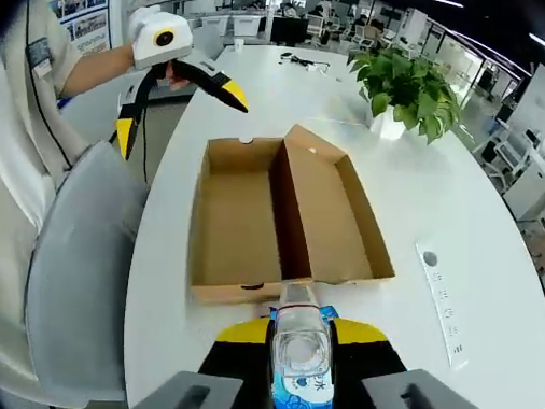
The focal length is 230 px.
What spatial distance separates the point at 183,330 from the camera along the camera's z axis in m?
0.290

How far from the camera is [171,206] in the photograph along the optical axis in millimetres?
433

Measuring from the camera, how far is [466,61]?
3.041 meters

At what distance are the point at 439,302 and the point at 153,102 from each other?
9.838ft

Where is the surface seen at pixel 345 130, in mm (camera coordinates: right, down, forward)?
(220, -234, 656)

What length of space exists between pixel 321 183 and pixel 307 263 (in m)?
0.187

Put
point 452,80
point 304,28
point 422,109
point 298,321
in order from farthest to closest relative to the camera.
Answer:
1. point 452,80
2. point 304,28
3. point 422,109
4. point 298,321

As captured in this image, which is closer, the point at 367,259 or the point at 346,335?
the point at 346,335

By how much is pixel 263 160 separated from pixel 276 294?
0.936 ft

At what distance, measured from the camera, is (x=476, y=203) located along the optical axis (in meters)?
0.517

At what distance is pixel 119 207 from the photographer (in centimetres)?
38.8

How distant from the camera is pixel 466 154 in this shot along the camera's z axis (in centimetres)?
71.5

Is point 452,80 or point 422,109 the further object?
point 452,80

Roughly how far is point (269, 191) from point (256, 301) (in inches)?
9.08

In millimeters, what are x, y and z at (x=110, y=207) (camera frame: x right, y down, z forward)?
(-322, -2, 365)

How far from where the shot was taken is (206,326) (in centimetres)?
29.8

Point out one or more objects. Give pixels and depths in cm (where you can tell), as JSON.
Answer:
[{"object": "grey chair", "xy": [75, 280]}, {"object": "brown shoe box", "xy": [285, 220], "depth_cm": 40.0}, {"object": "white power strip", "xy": [443, 300], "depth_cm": 32.6}, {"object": "potted plant", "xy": [414, 90], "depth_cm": 46.1}, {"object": "white table", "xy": [420, 213], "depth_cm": 46.7}, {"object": "clear plastic bottle", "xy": [302, 349]}]

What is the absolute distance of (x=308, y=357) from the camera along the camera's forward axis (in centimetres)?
8.7
